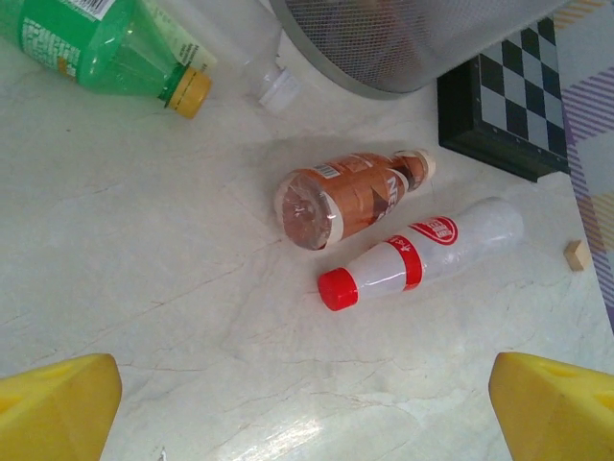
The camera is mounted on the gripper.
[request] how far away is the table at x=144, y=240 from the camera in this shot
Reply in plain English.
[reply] 24.1 cm or so.
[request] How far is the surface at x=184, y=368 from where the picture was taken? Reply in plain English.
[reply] Maybe 23.9 cm.
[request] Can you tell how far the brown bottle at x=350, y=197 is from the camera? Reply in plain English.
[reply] I'd estimate 24.7 cm.
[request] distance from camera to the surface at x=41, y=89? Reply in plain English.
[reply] About 22.6 cm.
